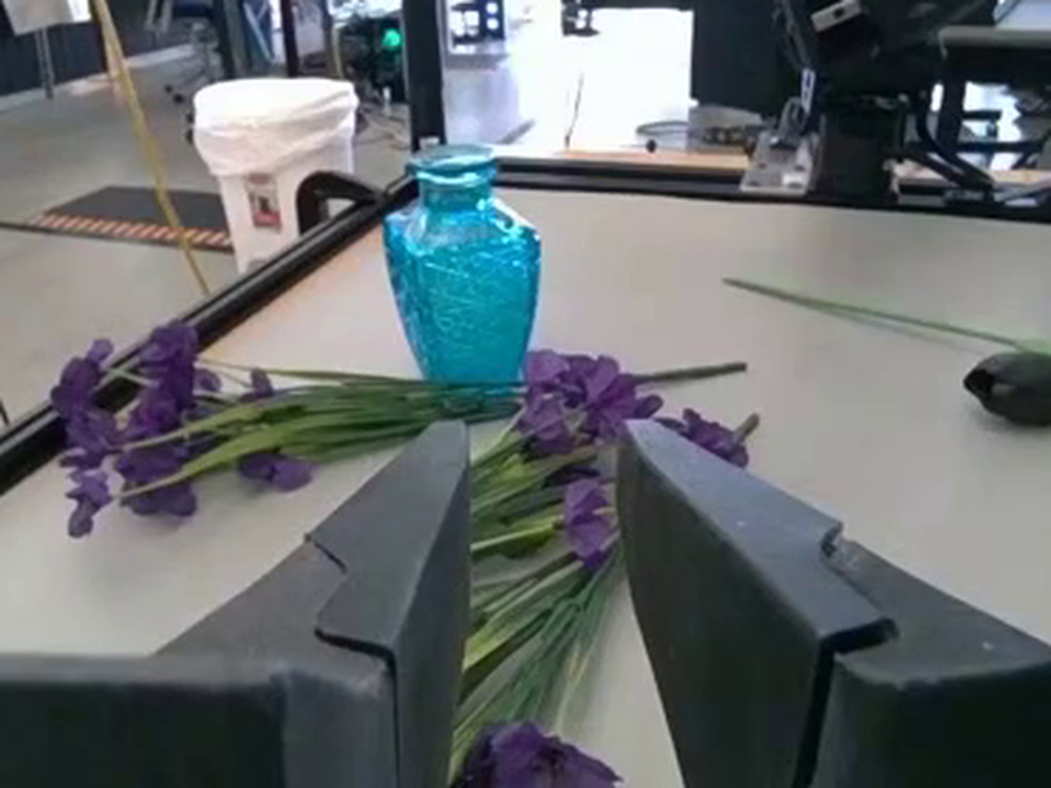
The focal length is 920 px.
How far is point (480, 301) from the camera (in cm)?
45.4
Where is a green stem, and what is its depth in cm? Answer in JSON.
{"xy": [749, 287], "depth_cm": 59.2}
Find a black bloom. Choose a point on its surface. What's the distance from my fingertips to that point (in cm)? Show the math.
Where the fingertips would meet: at (543, 476), depth ≈ 11.0 cm
Black bloom: at (1026, 386), depth ≈ 42.5 cm
Ahead = object depth - fingertip depth = 42.5 - 11.0 = 31.5 cm
Right of the fingertips ≈ 25.6 cm
Down from the fingertips ≈ 1.4 cm
Total distance = sqrt(ahead^2 + right^2 + down^2) = sqrt(31.5^2 + 25.6^2 + 1.4^2) = 40.6 cm
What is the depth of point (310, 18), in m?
4.70
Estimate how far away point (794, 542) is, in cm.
7.2
